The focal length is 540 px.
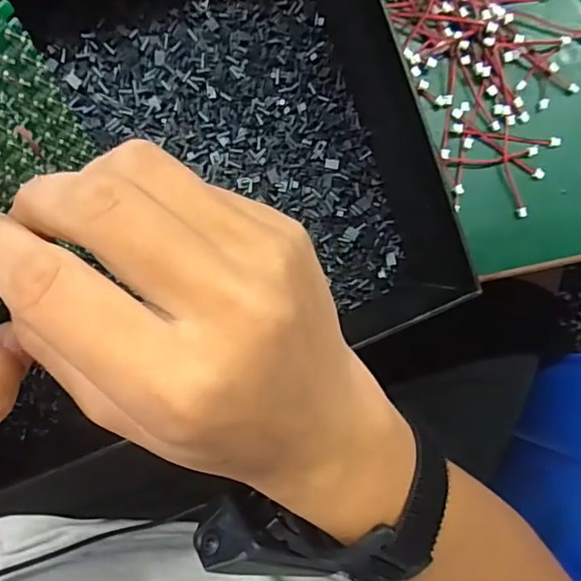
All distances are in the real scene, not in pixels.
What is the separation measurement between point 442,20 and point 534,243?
0.125m

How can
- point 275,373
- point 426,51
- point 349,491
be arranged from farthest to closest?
point 426,51
point 349,491
point 275,373

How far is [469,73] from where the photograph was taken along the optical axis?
0.300m

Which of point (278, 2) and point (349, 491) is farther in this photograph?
point (278, 2)

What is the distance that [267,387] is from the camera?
127mm

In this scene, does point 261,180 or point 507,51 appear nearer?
point 261,180

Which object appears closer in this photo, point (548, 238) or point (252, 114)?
point (252, 114)

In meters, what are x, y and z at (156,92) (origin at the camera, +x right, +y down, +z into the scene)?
(-0.059, -0.085, 0.235)

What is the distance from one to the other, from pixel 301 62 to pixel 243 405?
177 millimetres

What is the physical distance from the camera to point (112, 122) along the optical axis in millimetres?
231

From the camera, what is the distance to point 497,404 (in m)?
0.477

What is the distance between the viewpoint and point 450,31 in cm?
29.6

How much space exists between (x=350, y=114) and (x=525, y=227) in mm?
120

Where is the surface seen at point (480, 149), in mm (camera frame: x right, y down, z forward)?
(97, -72, 300)

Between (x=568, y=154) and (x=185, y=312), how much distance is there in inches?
10.25

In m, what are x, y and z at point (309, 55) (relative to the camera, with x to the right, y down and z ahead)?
(0.006, -0.102, 0.247)

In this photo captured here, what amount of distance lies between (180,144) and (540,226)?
0.639 feet

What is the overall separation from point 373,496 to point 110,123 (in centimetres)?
18.2

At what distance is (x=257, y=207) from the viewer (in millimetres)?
150

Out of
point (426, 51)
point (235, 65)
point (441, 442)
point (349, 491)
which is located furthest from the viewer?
point (441, 442)

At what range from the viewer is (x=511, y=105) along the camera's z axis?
0.992 ft

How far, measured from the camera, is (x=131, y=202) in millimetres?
122

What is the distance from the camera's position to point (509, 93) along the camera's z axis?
0.301 meters
